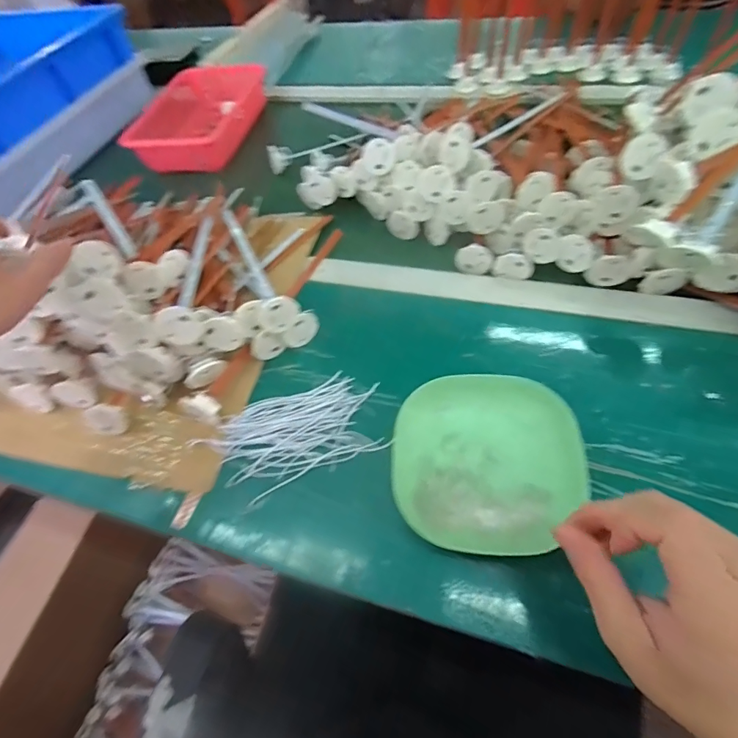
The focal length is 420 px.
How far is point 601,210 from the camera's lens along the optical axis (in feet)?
1.340

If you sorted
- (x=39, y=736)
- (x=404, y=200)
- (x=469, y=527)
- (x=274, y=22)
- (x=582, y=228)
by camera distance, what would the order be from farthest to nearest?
(x=274, y=22)
(x=39, y=736)
(x=404, y=200)
(x=582, y=228)
(x=469, y=527)

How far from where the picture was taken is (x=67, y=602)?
0.820 meters

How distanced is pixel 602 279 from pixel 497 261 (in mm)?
106

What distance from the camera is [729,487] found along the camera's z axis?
1.046 ft

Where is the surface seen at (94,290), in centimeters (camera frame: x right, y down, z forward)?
(-23.3, -6.6, 35.5)

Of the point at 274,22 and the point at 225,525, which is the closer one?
the point at 225,525

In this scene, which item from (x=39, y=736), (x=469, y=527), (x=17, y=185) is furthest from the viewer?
(x=39, y=736)

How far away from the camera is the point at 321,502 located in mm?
358

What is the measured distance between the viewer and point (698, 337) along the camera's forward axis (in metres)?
0.387

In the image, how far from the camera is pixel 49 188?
672 millimetres

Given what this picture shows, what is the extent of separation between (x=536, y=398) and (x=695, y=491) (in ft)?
0.439

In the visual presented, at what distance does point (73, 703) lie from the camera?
0.824 m

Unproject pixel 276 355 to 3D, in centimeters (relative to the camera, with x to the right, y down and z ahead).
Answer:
(-9.7, -1.4, 43.7)

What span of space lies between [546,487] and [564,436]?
0.042m

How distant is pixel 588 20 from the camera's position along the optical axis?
68.7cm

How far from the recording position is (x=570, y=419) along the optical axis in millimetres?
332

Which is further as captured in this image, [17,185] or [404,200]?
[17,185]

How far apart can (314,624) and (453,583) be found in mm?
390

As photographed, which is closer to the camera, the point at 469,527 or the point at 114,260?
the point at 469,527

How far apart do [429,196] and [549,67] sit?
17.86 inches

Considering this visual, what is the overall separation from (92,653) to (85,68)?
113.9 centimetres

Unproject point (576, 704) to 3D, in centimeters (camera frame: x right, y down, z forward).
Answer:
(22.7, 36.7, 45.6)
